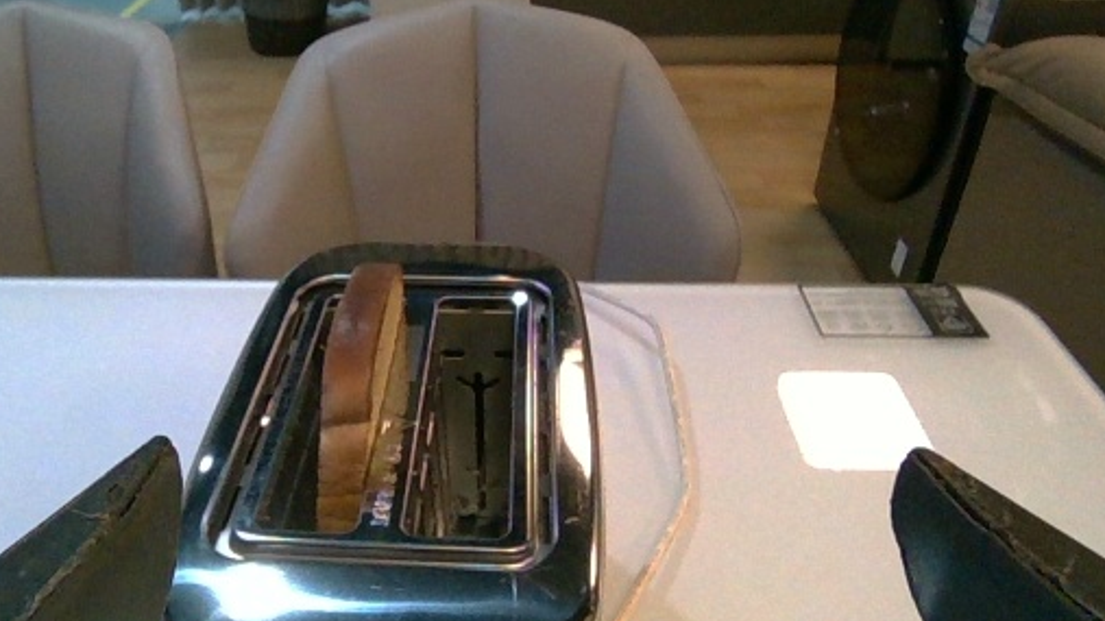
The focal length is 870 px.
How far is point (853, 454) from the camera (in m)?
0.58
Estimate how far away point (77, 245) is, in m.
0.99
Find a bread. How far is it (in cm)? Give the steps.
Position in the image: (369, 319)
Edges: (321, 388), (383, 404)
Span in the image = sqrt((383 - 321)**2 + (404 - 388)**2) = 64 px
Actual span ~ 2.3 cm
Distance from the camera = focal length * actual span / span in the image = 870 * 2.3 / 64 = 31.3 cm
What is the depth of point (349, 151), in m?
0.89
